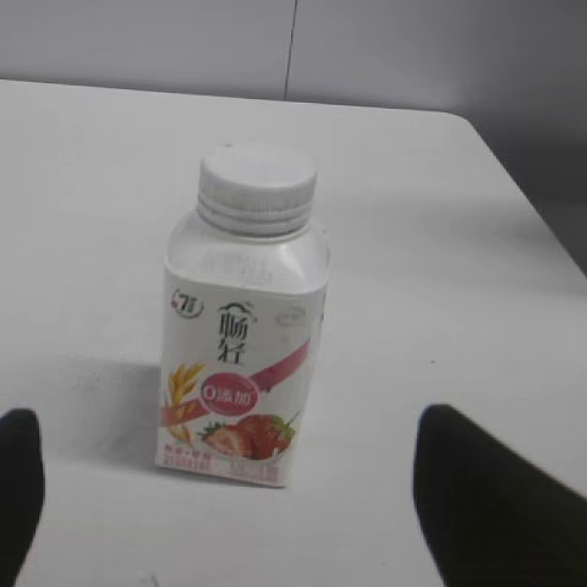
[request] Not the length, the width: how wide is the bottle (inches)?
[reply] 2.2 in
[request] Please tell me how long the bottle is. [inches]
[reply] 5.1 in
